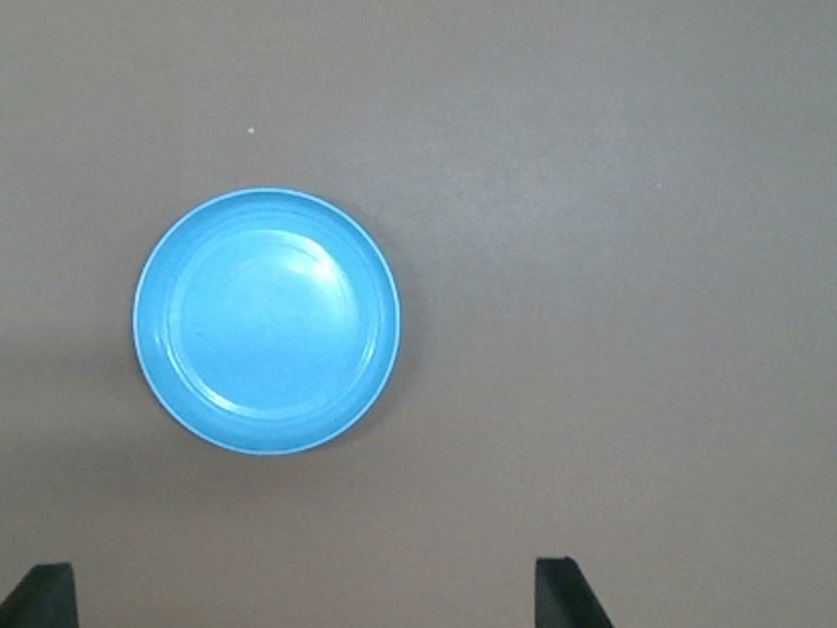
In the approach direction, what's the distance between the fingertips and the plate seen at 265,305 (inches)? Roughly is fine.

17 in

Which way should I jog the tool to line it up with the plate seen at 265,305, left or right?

left

